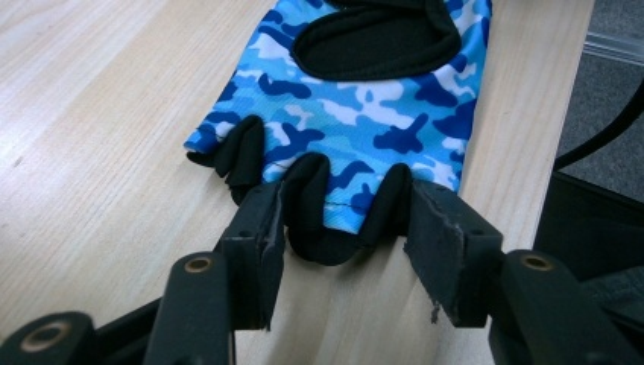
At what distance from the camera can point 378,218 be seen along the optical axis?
8.3 centimetres

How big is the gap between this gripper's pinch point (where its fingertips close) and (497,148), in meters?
0.059

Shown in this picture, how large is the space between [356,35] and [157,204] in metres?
0.095

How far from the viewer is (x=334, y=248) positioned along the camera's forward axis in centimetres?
8.8

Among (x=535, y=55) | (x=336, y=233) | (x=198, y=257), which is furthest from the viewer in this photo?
(x=535, y=55)

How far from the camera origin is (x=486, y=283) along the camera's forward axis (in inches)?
2.62

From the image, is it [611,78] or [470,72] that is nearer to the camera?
[470,72]

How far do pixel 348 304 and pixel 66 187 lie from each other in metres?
0.115

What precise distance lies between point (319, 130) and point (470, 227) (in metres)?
0.054

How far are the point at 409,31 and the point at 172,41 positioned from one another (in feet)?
0.360

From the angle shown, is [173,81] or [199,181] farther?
[173,81]

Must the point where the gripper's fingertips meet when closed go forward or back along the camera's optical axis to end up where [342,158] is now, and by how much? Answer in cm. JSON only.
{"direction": "back", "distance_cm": 2.0}

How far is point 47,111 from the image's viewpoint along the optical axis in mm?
141

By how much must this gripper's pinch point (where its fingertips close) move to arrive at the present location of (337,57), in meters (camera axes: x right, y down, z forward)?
(-0.005, -0.050, 0.002)

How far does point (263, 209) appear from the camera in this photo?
0.076 meters

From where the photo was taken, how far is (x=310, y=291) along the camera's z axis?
0.104 m

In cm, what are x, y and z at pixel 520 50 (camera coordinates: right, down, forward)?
(8.6, -5.6, 14.0)

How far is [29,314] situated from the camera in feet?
0.347

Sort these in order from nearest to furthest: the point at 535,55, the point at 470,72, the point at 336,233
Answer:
the point at 336,233, the point at 470,72, the point at 535,55

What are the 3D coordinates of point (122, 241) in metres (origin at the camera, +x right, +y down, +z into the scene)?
(-0.070, 0.021, 0.115)

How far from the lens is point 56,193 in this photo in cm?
12.4

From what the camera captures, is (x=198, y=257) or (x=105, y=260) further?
(x=105, y=260)

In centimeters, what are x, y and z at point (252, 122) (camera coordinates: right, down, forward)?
(-2.2, -1.9, 10.5)

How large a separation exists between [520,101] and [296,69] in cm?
8.9

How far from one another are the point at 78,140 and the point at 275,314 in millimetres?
108

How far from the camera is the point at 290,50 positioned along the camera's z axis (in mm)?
115

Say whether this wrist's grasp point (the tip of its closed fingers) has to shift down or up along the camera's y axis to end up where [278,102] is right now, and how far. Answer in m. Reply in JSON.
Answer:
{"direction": "up", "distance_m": 0.032}
